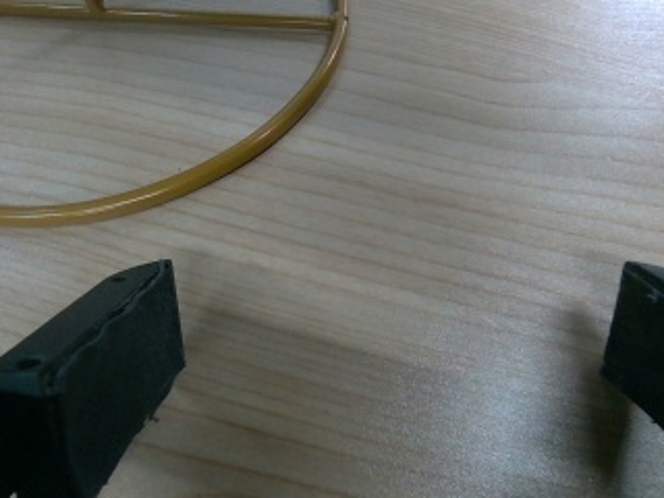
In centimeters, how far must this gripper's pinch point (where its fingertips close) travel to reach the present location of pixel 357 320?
2.1

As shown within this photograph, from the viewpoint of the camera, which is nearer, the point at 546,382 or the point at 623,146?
the point at 546,382

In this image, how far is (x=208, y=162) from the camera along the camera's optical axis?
0.150m

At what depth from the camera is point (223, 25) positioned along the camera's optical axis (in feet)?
0.612

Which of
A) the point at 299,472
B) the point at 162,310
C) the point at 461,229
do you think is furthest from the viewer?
the point at 461,229

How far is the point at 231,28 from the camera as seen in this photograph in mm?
186

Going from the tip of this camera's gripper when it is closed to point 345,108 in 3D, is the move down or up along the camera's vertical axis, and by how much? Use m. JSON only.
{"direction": "up", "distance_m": 0.060}

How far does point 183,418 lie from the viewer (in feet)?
0.386

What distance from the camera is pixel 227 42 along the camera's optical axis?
7.17 inches

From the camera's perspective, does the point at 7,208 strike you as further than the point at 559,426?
Yes

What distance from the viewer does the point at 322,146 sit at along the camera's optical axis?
15.7 centimetres

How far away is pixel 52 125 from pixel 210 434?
125 millimetres

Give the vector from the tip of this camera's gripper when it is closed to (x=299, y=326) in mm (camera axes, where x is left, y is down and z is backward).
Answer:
(23, 13, -16)

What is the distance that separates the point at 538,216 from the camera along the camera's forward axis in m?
0.141

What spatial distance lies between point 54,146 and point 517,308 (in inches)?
6.39

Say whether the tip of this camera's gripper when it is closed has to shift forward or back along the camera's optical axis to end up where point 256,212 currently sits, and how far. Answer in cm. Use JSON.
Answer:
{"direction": "forward", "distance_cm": 3.3}

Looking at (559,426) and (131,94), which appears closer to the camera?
(559,426)

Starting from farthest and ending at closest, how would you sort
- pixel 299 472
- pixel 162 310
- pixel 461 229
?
1. pixel 461 229
2. pixel 299 472
3. pixel 162 310

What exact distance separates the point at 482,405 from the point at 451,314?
0.084 ft

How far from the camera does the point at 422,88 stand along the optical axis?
0.168 meters

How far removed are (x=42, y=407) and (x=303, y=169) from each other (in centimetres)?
10.8

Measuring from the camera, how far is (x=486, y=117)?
0.526 ft

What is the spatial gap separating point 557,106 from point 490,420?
116mm

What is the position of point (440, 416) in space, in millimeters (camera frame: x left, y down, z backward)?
(-28, 43, -115)

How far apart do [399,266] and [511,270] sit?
0.034 metres

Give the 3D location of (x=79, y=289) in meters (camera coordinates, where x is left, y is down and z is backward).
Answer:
(0.074, 0.012, -0.136)

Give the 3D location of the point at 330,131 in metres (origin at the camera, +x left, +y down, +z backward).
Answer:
(0.000, -0.041, -0.159)
